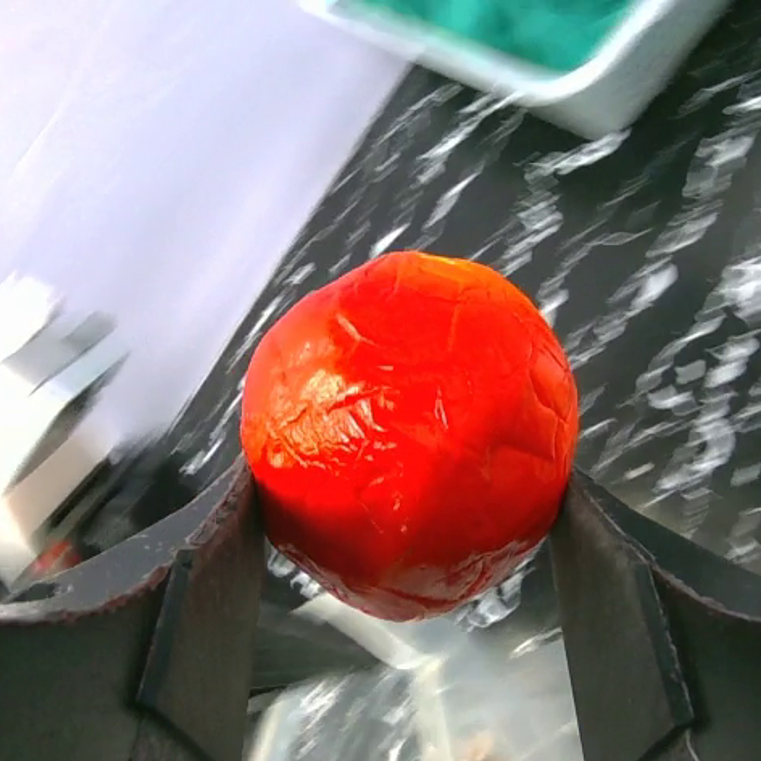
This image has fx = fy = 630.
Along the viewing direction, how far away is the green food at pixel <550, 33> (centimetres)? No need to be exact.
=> roughly 37 cm
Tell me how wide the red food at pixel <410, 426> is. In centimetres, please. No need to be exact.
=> roughly 7 cm
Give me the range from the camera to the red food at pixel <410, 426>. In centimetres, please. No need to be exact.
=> roughly 11 cm
